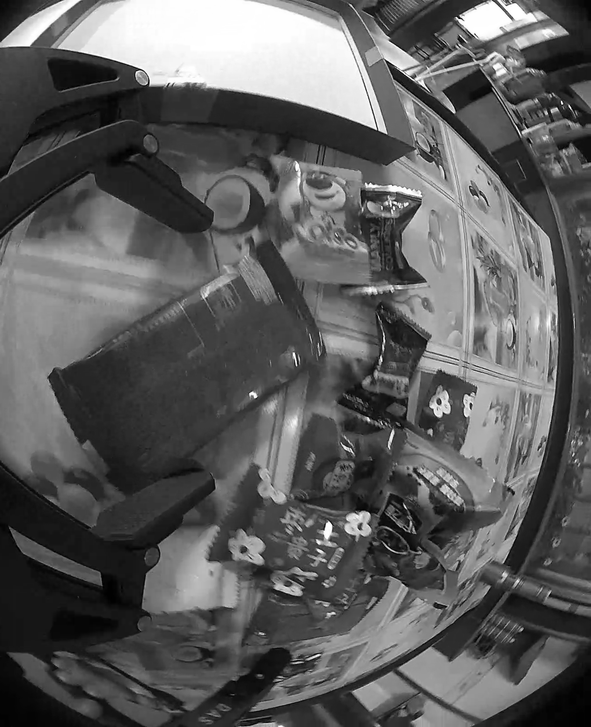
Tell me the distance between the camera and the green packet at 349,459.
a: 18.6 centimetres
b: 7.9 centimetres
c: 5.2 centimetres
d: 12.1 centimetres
d: 12.1 centimetres
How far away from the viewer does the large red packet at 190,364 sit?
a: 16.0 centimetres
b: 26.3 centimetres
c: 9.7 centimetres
c: 9.7 centimetres
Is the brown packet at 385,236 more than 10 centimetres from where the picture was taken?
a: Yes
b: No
a: Yes
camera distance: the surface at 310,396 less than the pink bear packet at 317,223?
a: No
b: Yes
a: No
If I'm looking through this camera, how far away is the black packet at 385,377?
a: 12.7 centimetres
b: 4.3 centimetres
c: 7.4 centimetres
a: 12.7 centimetres
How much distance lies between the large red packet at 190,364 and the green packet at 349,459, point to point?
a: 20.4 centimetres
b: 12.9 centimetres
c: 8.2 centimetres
c: 8.2 centimetres
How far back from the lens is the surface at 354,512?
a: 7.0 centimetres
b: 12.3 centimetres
b: 12.3 centimetres
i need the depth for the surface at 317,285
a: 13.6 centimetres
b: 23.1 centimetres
a: 13.6 centimetres
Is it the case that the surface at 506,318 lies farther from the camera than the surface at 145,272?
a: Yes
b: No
a: Yes
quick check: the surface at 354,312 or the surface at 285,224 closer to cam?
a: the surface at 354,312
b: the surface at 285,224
b: the surface at 285,224
